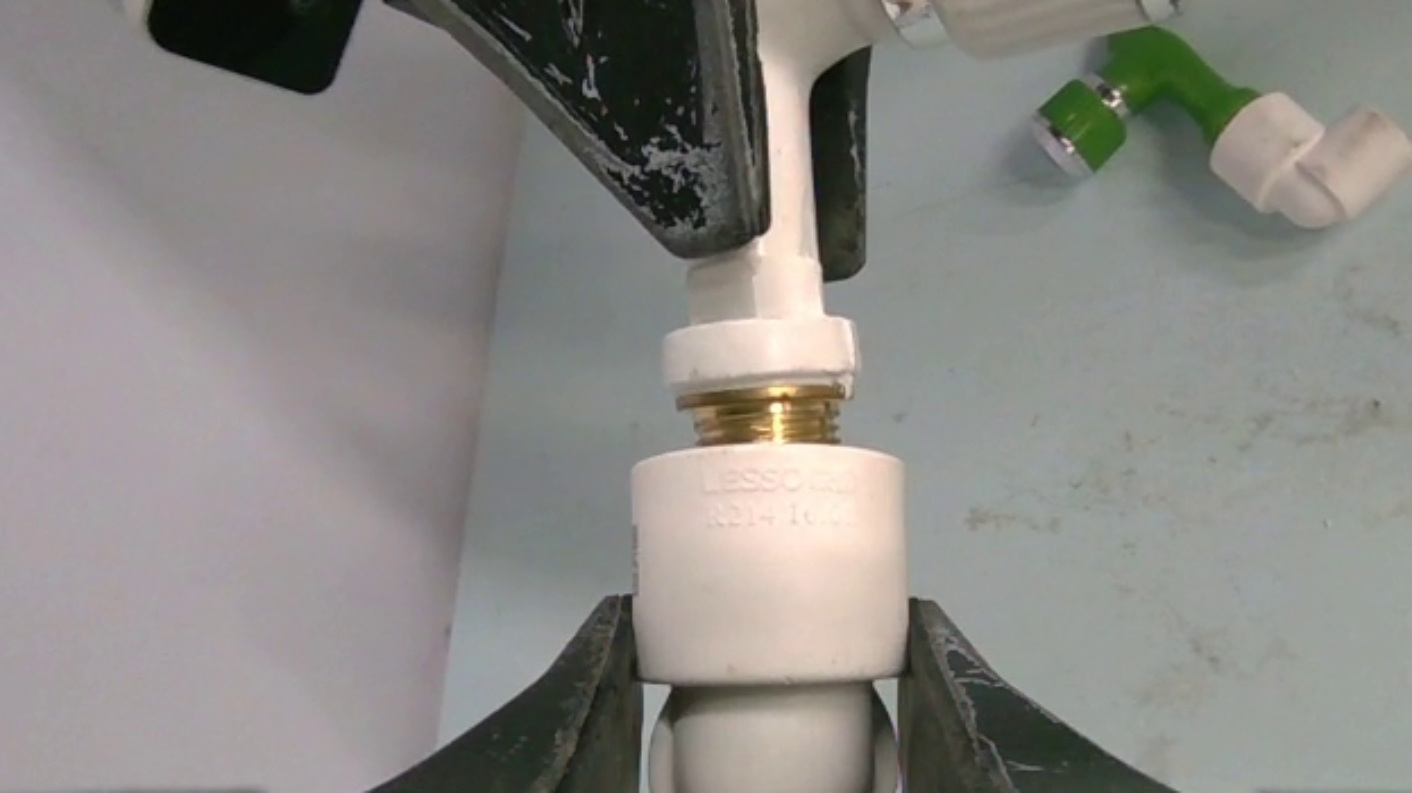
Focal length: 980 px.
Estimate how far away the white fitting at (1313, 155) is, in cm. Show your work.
Real span ≈ 6.0 cm
Edge pixels: (1250, 105), (1372, 203)
Span in the image = sqrt((1372 - 1250)^2 + (203 - 105)^2) = 156 px
Distance = focal length * real span / span in the image = 980 * 6.0 / 156 = 37.7 cm
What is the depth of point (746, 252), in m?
0.122
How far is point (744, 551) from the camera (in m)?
0.117
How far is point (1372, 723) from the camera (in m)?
0.372
